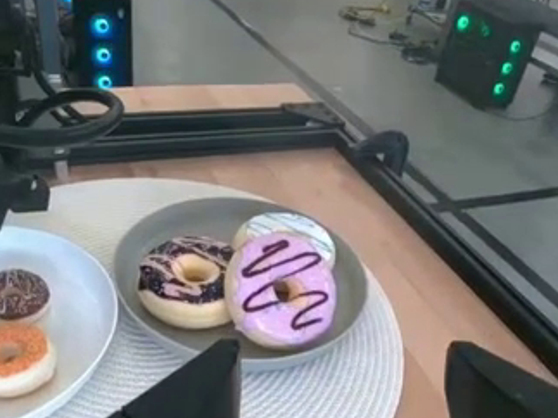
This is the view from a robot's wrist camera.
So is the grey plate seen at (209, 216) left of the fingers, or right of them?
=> Left
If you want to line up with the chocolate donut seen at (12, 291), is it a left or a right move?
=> Left
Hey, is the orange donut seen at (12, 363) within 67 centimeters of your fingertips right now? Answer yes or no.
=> Yes
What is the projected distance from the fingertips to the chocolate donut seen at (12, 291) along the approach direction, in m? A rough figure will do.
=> About 0.25 meters
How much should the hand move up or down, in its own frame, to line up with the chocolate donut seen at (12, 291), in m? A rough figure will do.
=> Down by 0.08 meters
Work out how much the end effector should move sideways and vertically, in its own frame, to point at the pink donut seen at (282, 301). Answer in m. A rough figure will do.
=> Left by 0.02 meters and down by 0.09 meters
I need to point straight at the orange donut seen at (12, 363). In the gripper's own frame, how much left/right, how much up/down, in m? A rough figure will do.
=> Left by 0.17 meters and down by 0.11 meters
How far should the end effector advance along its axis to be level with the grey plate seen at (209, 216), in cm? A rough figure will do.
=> About 38 centimeters
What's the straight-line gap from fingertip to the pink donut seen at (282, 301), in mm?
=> About 279 millimeters
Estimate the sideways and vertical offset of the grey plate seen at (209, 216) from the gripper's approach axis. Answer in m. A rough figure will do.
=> Left by 0.08 meters and down by 0.06 meters
